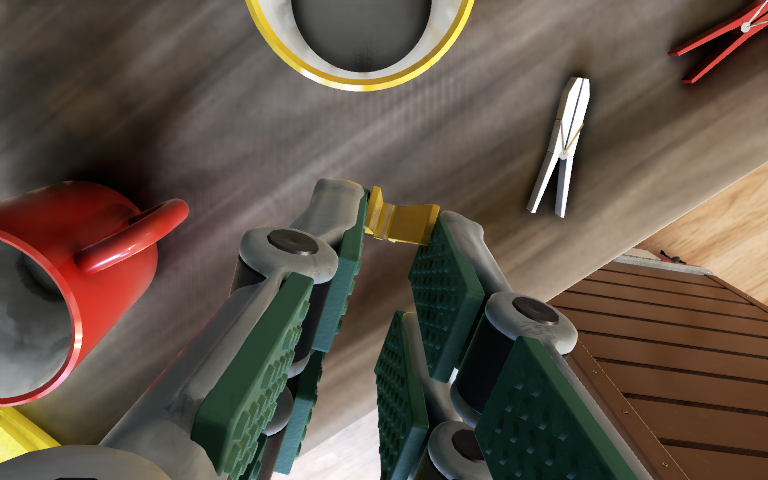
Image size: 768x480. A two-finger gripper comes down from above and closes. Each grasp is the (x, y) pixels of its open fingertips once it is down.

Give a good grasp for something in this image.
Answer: [[527, 141], [589, 152]]

